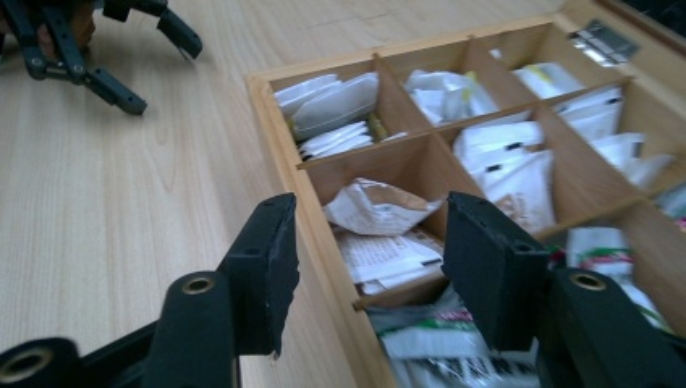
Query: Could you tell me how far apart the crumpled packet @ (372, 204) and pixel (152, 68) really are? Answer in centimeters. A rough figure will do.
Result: It comes to 27 centimeters.
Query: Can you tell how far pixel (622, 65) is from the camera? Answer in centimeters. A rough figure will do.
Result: Depth: 22 centimeters.
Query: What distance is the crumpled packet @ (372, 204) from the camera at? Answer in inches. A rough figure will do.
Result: Depth: 7 inches.
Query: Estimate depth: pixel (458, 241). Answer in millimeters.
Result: Somewhere near 91 millimeters.
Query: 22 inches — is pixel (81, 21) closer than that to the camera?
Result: yes
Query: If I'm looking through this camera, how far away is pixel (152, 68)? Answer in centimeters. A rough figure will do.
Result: Close to 33 centimeters.
